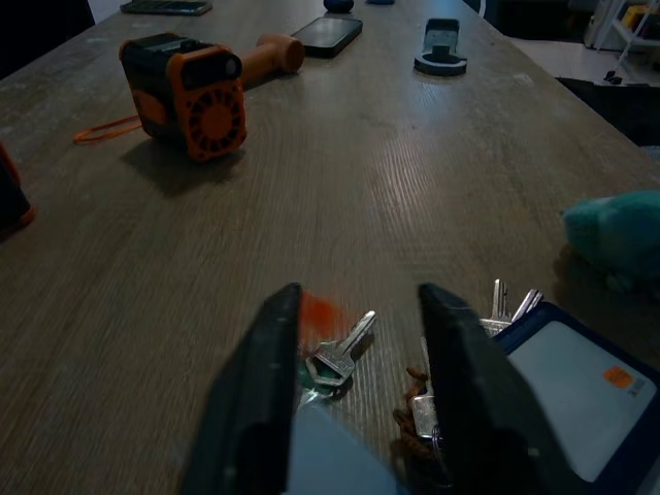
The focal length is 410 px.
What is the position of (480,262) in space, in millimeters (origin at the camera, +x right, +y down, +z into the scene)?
(82, 8, 226)

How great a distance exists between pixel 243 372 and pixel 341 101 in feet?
1.159

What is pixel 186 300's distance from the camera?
204 millimetres

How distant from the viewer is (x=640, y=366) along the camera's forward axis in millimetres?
168

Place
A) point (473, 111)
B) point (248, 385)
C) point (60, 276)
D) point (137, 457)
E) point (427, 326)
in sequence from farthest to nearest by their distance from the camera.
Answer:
point (473, 111) > point (60, 276) > point (137, 457) > point (427, 326) > point (248, 385)

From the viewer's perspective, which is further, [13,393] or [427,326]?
[13,393]

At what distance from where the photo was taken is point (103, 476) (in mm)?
144

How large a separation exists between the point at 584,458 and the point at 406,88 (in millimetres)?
362

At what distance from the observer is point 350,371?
6.81 inches

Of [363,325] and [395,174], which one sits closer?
[363,325]

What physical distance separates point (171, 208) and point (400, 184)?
0.497ft

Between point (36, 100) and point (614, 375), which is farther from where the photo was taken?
point (36, 100)

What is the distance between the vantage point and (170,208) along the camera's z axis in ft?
0.859

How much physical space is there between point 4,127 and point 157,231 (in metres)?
0.223

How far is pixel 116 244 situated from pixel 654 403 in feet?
0.874

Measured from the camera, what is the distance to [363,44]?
0.522 metres

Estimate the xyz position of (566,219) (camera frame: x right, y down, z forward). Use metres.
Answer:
(0.116, -0.014, 0.200)

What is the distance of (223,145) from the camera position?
0.985 feet

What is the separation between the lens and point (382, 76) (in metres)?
0.437

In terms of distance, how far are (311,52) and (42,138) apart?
296 mm

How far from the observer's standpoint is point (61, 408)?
163mm

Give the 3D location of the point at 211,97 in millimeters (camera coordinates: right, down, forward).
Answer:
(-80, -102, 277)

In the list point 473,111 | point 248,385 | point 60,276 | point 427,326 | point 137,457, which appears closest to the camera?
point 248,385
